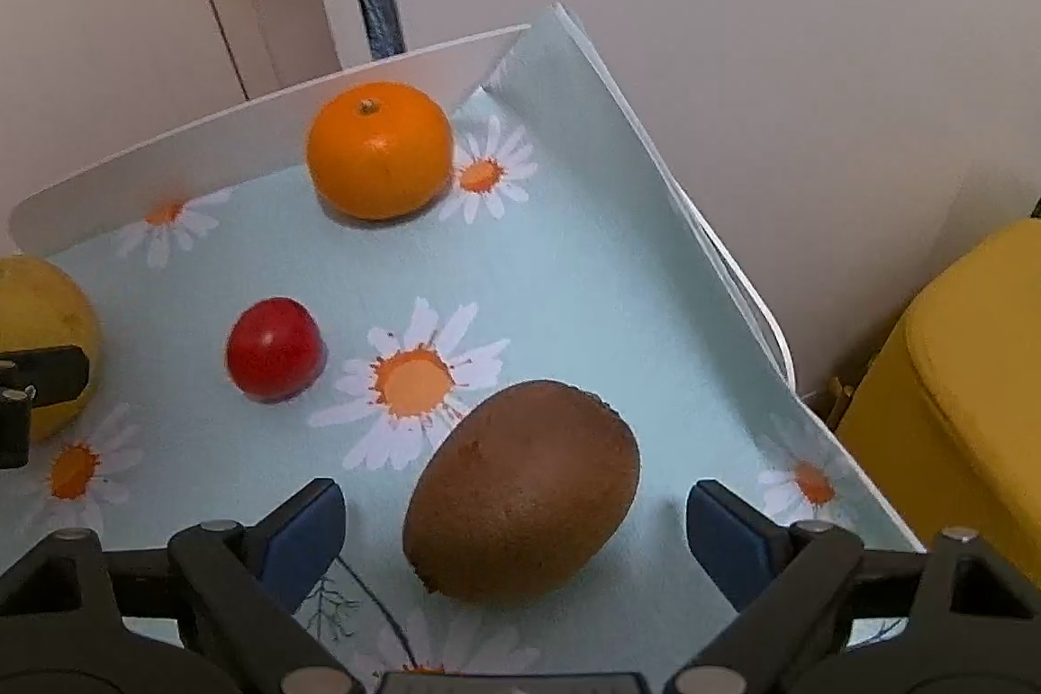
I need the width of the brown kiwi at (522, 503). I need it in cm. About 6.5 cm.
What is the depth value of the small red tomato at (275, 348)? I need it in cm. About 20.5 cm.
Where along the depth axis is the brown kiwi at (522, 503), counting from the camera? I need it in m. About 0.156 m.
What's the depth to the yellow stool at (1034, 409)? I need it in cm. About 52.4 cm.
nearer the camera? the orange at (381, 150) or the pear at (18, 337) The pear.
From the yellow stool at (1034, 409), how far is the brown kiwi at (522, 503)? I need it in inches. About 25.3 in.
